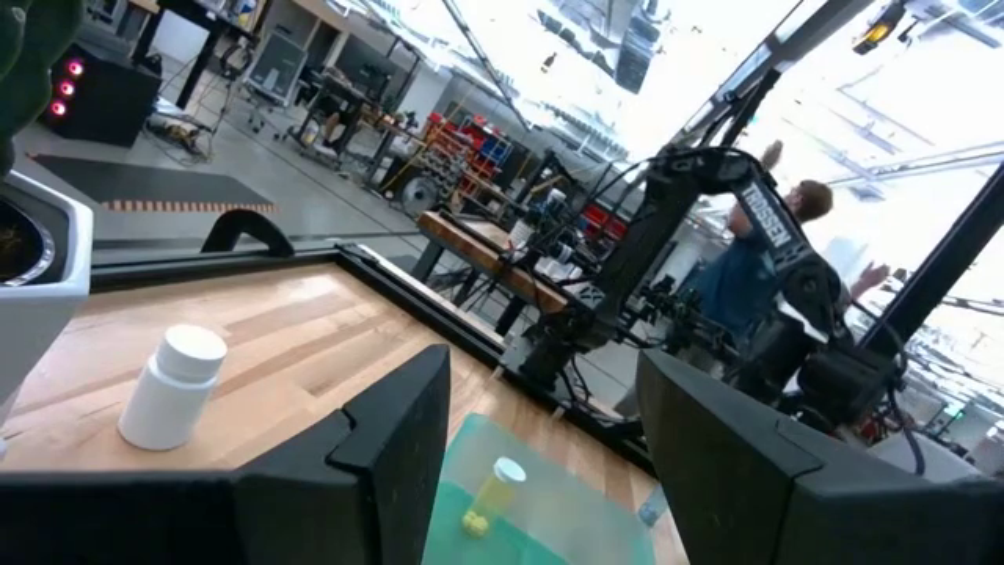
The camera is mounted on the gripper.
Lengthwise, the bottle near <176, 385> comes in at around 0.08 metres.
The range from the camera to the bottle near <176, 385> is 0.30 metres.
